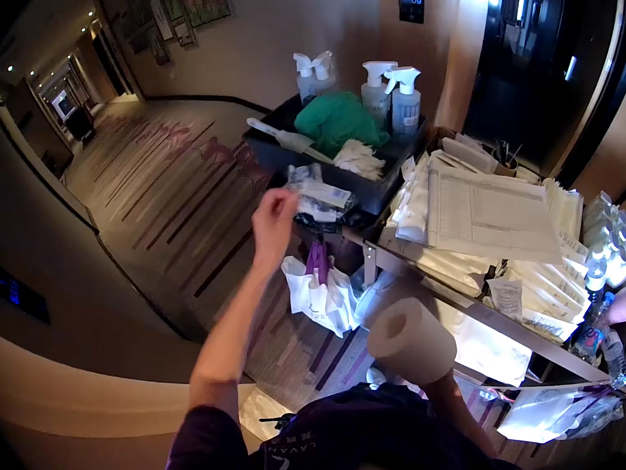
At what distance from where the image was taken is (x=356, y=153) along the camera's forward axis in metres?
0.458

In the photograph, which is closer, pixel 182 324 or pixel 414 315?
pixel 414 315

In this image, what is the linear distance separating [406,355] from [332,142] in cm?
43.9

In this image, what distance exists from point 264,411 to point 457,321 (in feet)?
4.176

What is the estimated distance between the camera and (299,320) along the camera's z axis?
149.9 cm

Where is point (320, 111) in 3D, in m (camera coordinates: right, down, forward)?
(0.013, -0.275, 0.519)

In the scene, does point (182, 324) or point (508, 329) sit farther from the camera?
point (182, 324)

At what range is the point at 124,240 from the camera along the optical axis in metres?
1.720

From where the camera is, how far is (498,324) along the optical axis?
38.9cm

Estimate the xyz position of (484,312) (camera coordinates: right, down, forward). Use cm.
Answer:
(32.9, 15.2, 39.4)

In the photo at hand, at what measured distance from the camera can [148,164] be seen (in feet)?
6.970

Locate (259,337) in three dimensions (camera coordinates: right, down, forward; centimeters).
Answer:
(-34.0, 63.0, 145.2)

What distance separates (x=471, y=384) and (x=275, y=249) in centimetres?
122.3

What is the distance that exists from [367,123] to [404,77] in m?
0.130

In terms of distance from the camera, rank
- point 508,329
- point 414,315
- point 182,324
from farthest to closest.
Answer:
1. point 182,324
2. point 508,329
3. point 414,315

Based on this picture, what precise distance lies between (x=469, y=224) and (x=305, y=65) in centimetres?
54.3

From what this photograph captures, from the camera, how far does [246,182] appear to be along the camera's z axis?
1.923 meters

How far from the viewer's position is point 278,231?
422mm

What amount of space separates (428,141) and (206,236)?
5.387 ft

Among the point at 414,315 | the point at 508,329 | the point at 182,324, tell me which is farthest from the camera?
the point at 182,324

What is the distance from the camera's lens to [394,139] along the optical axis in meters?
0.566

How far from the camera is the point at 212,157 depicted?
2056 mm
